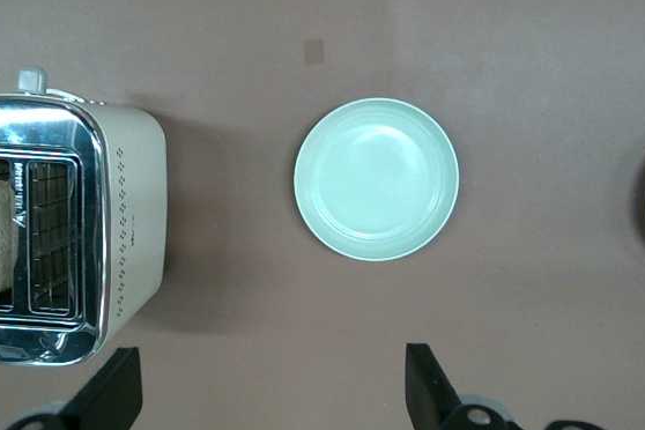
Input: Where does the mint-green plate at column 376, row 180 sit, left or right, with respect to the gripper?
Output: Confirmed: right.
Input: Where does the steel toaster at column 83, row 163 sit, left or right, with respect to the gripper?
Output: Confirmed: left.
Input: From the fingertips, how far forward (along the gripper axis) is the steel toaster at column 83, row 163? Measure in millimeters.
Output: Roughly 226 millimeters.
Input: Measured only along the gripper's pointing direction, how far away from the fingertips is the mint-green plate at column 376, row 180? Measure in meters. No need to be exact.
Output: 0.40 meters ahead.
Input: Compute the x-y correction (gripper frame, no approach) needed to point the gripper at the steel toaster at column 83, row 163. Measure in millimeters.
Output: Go 180 millimeters left and 62 millimeters up.
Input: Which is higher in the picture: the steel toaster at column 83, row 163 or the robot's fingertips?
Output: The steel toaster at column 83, row 163 is higher in the picture.
